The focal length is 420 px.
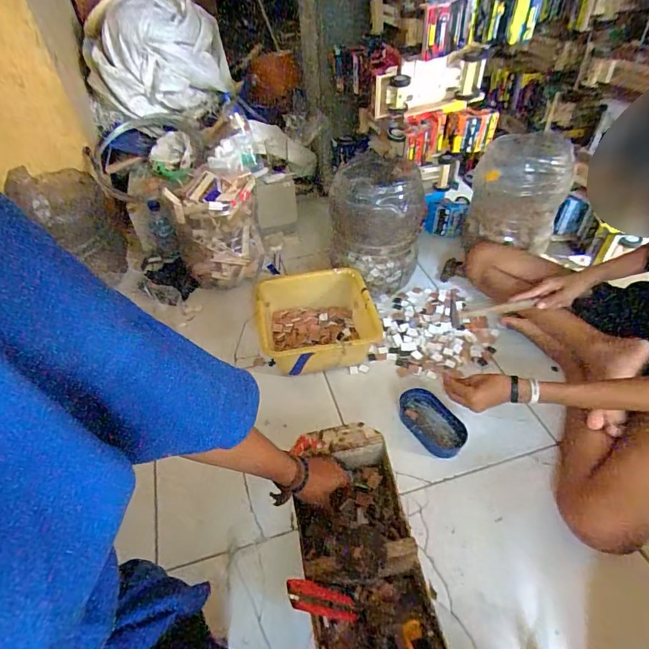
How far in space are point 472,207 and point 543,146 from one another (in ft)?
0.724

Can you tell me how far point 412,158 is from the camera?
1.063 metres

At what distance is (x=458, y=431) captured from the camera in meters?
0.853

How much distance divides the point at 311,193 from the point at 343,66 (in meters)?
0.442

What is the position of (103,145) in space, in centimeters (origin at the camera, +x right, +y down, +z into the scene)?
(-70.4, -57.0, 130.6)

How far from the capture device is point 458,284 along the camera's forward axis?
1.160 metres

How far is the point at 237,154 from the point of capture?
49.19 inches

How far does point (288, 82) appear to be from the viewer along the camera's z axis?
138.1 centimetres

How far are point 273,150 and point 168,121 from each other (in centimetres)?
36.2

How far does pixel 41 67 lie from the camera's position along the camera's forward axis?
108.7 centimetres

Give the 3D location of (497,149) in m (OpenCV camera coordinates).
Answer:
(0.443, -0.449, 1.071)

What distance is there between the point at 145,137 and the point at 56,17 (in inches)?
15.20

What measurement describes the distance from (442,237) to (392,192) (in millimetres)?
447

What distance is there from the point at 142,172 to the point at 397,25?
2.670 ft

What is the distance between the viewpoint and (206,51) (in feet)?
4.134

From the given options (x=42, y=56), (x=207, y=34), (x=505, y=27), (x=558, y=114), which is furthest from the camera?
(x=558, y=114)

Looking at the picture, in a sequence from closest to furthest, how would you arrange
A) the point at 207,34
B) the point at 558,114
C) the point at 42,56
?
the point at 42,56
the point at 207,34
the point at 558,114

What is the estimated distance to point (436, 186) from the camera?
129.4 cm

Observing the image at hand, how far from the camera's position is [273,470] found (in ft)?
1.763

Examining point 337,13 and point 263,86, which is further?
point 263,86

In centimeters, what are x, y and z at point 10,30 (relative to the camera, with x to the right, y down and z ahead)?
(-77.5, -72.5, 100.6)

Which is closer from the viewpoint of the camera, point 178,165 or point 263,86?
point 178,165

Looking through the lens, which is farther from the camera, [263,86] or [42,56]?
[263,86]
